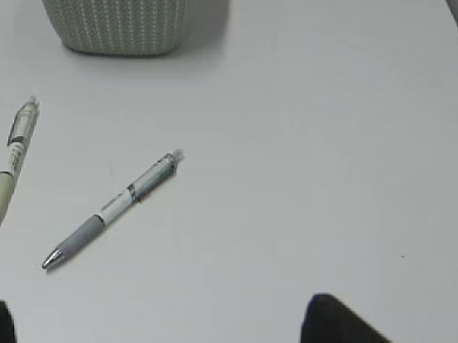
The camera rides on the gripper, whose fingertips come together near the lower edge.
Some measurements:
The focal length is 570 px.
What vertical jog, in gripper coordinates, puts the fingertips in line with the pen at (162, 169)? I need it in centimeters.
Move 7.2 cm down.
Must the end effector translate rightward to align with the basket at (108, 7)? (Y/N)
N
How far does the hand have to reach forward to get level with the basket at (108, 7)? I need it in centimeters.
41.6 cm in the pointing direction.
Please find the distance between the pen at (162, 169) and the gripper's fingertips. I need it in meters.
0.323 m from the fingertips.
